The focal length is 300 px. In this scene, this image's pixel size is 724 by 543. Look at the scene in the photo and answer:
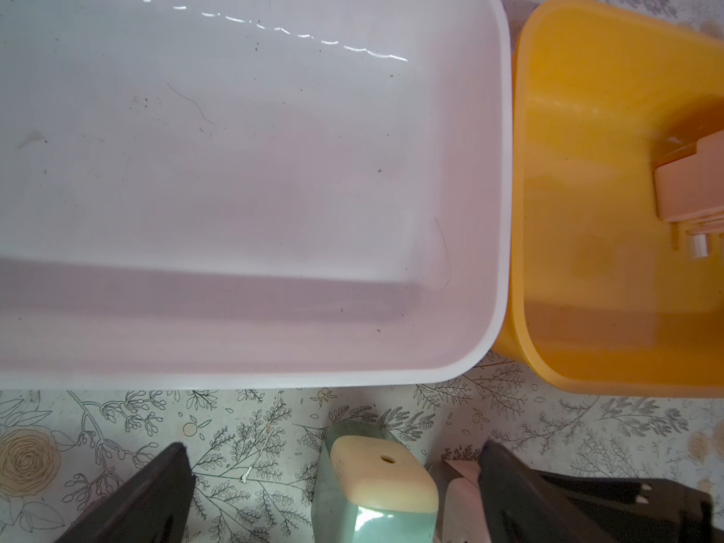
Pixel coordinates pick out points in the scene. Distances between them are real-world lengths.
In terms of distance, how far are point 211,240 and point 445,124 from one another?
0.201m

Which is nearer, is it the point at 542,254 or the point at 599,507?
the point at 599,507

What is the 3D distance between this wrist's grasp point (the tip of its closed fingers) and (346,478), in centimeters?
8.4

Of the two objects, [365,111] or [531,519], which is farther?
[365,111]

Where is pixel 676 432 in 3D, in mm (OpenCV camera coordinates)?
(298, 144, 310)

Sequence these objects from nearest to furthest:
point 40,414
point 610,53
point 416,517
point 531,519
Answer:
point 531,519 → point 416,517 → point 40,414 → point 610,53

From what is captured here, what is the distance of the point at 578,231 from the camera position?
0.962 ft

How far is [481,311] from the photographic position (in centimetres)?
19.5

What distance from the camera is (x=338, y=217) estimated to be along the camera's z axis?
0.234m

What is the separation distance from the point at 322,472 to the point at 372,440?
0.044 m

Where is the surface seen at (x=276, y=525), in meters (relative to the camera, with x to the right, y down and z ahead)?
(-0.061, 0.169, 0.206)

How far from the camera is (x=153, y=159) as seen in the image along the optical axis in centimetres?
20.1

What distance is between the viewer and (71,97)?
190mm

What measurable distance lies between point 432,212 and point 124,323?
0.239 m

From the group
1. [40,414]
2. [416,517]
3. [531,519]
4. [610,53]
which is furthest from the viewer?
[610,53]

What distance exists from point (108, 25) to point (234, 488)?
1.026ft

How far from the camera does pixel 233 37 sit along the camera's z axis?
0.222m

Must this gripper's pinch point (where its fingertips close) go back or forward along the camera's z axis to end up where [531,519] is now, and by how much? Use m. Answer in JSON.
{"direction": "back", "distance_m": 0.021}

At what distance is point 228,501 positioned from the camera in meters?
0.199

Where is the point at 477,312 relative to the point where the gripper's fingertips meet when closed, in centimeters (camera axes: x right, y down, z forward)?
(7.9, -2.9, 10.4)

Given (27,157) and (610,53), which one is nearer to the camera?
(27,157)

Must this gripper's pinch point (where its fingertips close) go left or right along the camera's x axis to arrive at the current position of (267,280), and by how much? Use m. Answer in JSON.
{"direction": "left", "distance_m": 0.063}

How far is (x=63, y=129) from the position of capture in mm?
187

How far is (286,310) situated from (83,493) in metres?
0.168

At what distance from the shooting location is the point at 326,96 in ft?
0.782

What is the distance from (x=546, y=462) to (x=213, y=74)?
396mm

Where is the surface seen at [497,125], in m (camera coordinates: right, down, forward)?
(0.085, -0.087, 0.202)
